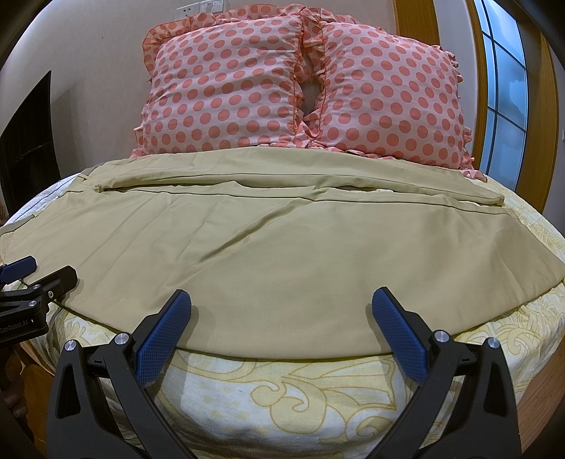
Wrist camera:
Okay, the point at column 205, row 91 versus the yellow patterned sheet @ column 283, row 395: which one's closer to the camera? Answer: Of the point at column 205, row 91 and the yellow patterned sheet @ column 283, row 395, the shallower in depth is the yellow patterned sheet @ column 283, row 395.
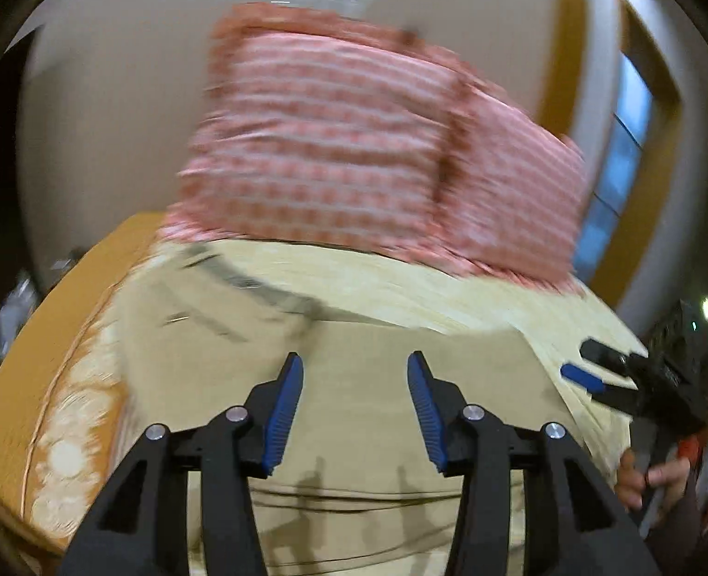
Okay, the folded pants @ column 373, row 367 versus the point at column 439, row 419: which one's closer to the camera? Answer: Of the folded pants @ column 373, row 367 and the point at column 439, row 419, the shallower in depth is the point at column 439, row 419.
